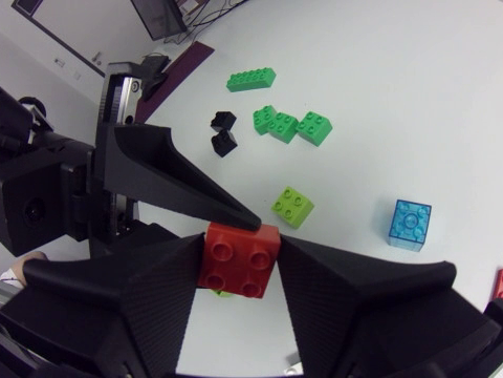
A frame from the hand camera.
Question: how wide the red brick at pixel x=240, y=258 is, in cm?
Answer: 3.1 cm

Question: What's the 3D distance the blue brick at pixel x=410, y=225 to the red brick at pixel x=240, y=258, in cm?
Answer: 13.6 cm

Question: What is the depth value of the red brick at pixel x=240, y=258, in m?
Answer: 0.098 m

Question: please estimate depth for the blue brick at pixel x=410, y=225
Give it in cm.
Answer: 14.6 cm

